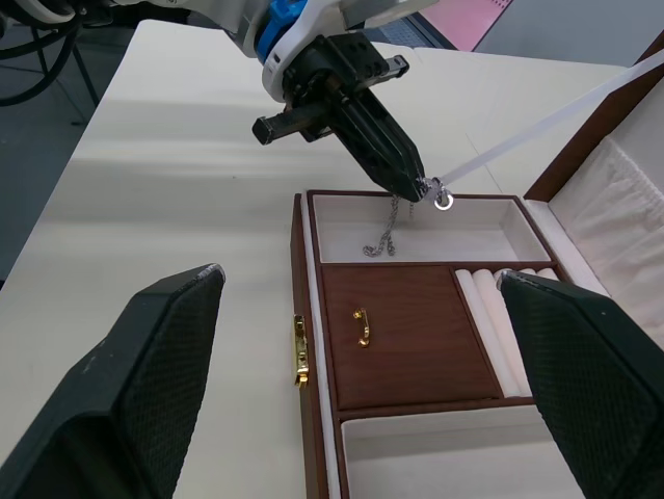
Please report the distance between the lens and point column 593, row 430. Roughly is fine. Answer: 0.07 m.
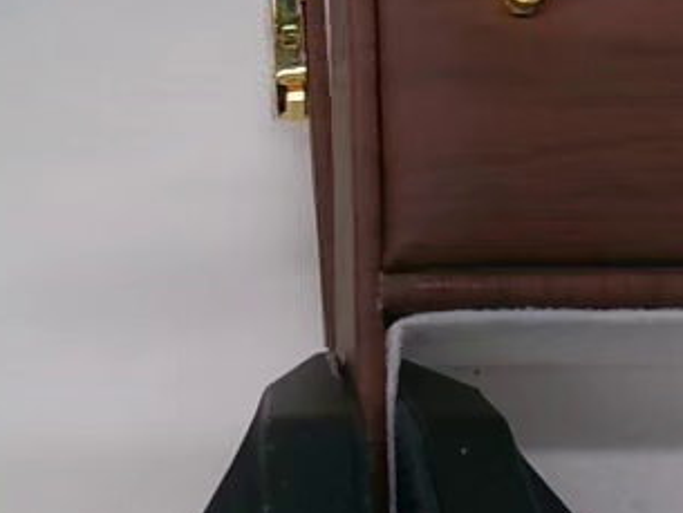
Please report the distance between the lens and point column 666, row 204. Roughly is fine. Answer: 0.09 m.
